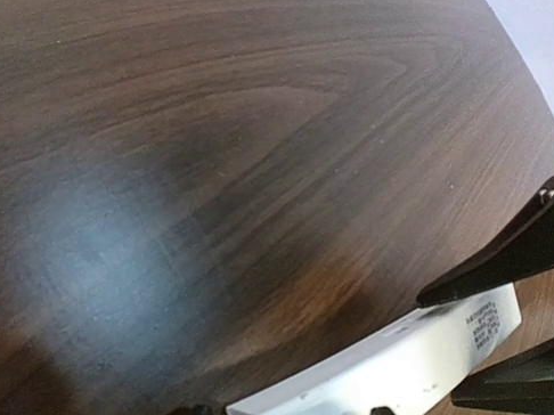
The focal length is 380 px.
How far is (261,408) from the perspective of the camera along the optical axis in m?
0.089

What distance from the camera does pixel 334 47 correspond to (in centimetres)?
18.9

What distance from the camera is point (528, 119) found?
36.3cm

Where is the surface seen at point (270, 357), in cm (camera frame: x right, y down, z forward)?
(-0.2, 4.8, 11.6)

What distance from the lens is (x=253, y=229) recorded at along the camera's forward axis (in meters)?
0.128

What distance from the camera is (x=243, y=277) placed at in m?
0.120

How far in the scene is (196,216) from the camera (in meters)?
0.119

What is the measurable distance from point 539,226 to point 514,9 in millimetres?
554

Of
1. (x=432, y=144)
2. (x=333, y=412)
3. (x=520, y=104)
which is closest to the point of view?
(x=333, y=412)

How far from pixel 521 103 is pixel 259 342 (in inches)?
16.27

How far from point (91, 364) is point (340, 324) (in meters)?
0.087

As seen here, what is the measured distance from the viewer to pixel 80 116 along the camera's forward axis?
107 millimetres

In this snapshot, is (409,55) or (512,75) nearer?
(409,55)

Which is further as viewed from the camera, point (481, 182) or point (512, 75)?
point (512, 75)

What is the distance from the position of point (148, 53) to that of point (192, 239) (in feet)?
0.231

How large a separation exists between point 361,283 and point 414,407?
0.054 meters

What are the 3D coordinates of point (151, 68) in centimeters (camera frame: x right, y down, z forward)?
(-4.5, -4.9, 12.6)

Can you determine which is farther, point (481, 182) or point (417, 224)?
point (481, 182)

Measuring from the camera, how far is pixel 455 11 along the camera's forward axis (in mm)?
339

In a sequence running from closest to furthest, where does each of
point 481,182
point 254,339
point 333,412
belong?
point 333,412, point 254,339, point 481,182

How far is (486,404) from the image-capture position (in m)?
0.115

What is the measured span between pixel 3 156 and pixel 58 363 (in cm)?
5.9

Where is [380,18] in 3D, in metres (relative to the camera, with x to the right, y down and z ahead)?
(0.068, -0.128, 0.231)
